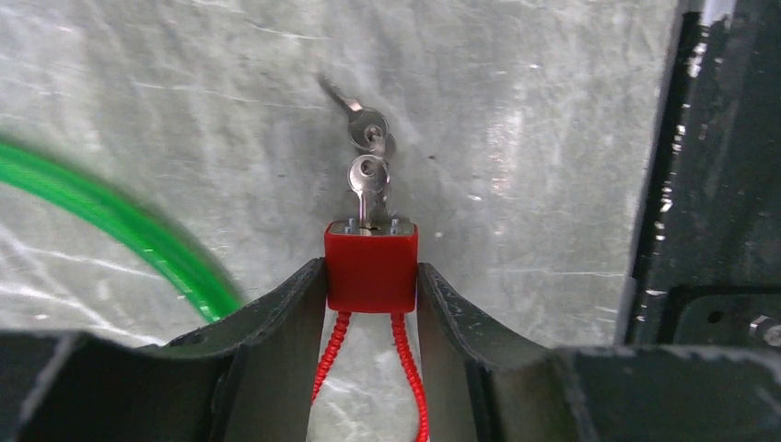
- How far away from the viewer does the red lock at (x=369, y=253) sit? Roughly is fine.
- 0.14 metres
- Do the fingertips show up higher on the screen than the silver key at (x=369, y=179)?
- No
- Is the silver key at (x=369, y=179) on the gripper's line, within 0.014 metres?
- No
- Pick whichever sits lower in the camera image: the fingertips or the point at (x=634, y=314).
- The point at (x=634, y=314)
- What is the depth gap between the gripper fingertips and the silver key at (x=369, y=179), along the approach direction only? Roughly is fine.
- 0.02 metres
